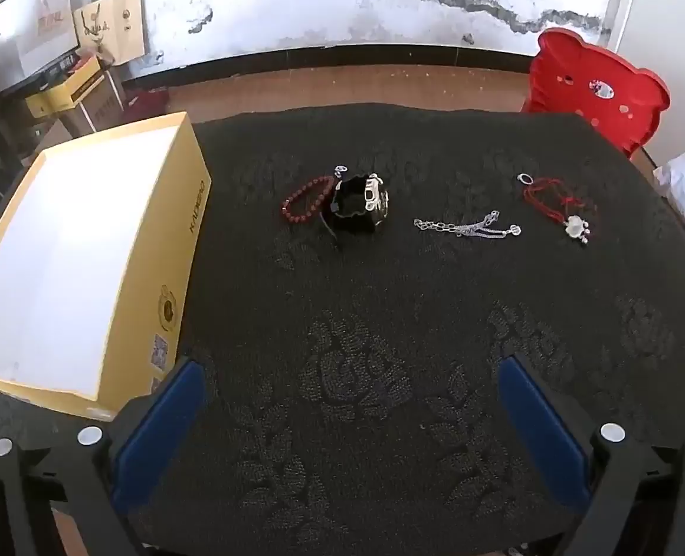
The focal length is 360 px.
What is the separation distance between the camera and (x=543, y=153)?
1.470 ft

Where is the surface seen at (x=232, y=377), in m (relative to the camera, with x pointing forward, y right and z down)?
(0.300, -0.096, 0.088)

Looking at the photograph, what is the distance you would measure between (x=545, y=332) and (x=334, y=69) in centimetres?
153.2

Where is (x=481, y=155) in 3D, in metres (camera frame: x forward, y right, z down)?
(0.442, 0.188, -0.163)

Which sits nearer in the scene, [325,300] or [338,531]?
[338,531]

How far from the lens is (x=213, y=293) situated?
0.35 metres

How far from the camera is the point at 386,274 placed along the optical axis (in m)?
0.35

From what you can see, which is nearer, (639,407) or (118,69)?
(639,407)

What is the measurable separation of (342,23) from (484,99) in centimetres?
70.2

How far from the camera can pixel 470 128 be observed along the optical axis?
0.48 metres

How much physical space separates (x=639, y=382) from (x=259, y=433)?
37.1 cm

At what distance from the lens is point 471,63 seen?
4.714 ft

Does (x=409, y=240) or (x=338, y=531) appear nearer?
(x=338, y=531)

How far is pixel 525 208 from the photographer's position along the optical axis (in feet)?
1.28

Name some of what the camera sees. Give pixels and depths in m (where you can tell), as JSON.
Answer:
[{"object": "silver pendant", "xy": [576, 227], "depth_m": 0.366}, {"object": "silver chain", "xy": [465, 230]}, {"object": "dark patterned cloth", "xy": [347, 345], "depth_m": 0.314}, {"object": "open yellow box", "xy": [75, 274], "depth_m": 0.359}, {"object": "red bead bracelet", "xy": [305, 200]}, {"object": "red bear-shaped chair", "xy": [600, 91], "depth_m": 0.546}]

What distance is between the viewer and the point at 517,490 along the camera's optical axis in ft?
0.77

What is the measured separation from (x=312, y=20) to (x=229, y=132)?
1191mm

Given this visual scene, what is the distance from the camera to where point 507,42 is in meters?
1.33
